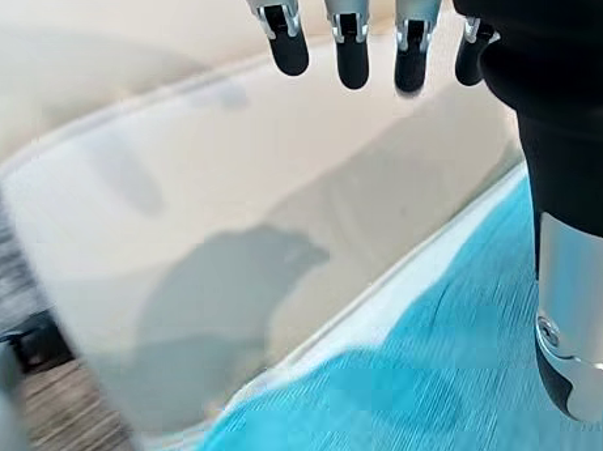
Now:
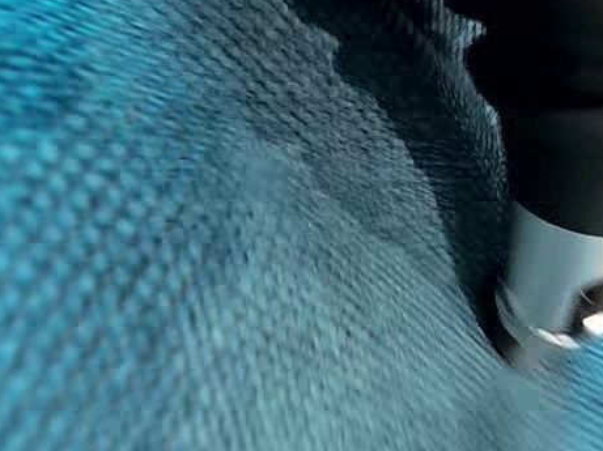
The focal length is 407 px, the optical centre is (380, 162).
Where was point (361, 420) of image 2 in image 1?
out of view
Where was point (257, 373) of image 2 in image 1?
out of view
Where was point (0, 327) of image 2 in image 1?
out of view
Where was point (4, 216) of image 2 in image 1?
out of view
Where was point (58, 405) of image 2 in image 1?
out of view
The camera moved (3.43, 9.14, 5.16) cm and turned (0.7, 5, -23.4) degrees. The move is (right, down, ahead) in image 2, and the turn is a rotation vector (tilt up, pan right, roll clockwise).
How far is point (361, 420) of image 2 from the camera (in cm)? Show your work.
Match in image 1: out of view, so can't triangulate
Depth: about 7.2 cm
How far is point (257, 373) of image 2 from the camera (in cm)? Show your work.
Match in image 1: out of view, so can't triangulate
Depth: about 6.3 cm
